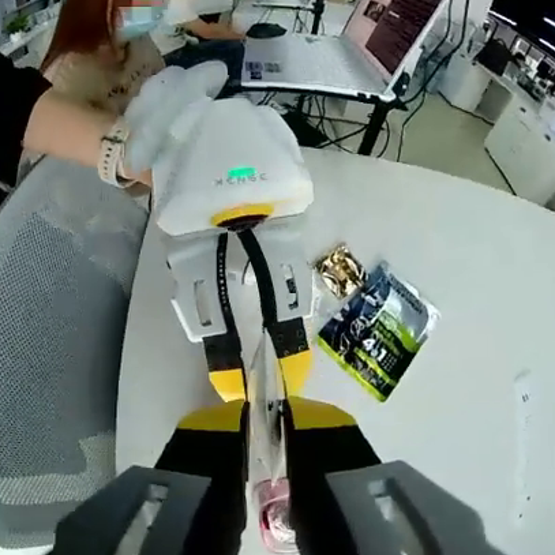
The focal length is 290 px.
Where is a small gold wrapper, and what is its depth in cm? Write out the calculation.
Location: (337, 269)
Opposite edges: (327, 253), (355, 290)
Apparent size = sqrt((355 - 327)**2 + (290 - 253)**2) = 46 px
True size ~ 6.1 cm
Depth = focal length * true size / apparent size = 290 * 6.1 / 46 = 38.5 cm
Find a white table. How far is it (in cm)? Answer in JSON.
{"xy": [476, 272], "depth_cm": 39.8}
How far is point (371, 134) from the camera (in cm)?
63.2
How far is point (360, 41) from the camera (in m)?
0.444
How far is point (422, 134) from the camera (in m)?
1.936
